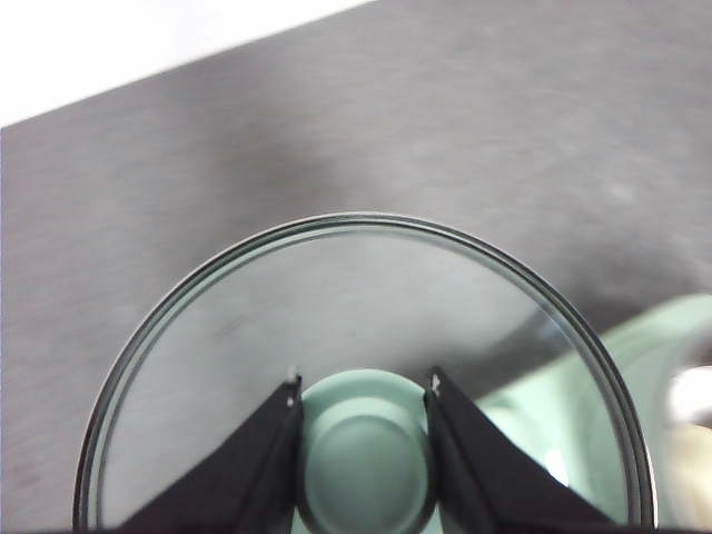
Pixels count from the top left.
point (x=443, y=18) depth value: 19.3 in.
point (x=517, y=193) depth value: 16.8 in.
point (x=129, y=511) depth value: 13.2 in.
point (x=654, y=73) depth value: 18.6 in.
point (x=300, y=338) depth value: 14.9 in.
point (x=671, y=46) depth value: 19.1 in.
